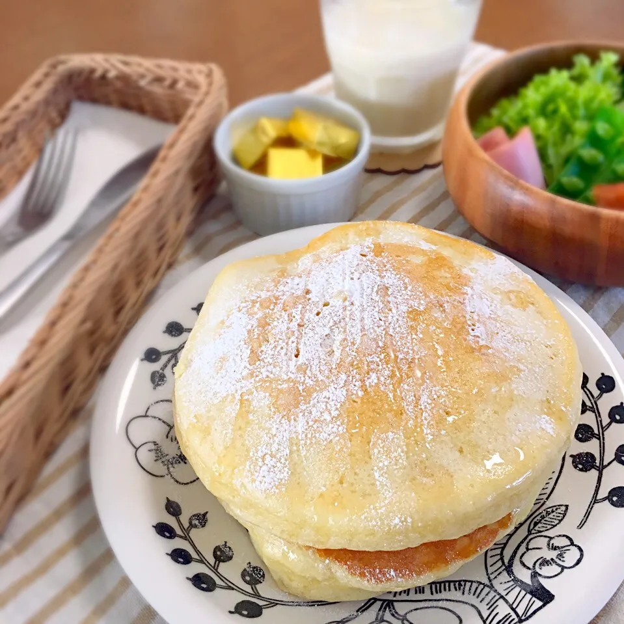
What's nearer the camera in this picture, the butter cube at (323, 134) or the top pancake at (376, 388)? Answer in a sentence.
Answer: In the comparison between the butter cube at (323, 134) and the top pancake at (376, 388), the closer to the camera is the top pancake.
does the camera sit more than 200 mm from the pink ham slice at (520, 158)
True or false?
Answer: true
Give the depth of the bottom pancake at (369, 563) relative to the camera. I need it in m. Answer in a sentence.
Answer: The bottom pancake at (369, 563) appears at a camera distance of 0.286 m.
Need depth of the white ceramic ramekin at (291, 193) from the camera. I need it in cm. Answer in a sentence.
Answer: The white ceramic ramekin at (291, 193) lies at roughly 38.9 cm from the camera.
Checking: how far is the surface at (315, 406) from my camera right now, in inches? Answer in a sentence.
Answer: In this image, the depth of the surface at (315, 406) is roughly 11.5 in.
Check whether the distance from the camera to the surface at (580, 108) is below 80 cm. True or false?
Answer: true
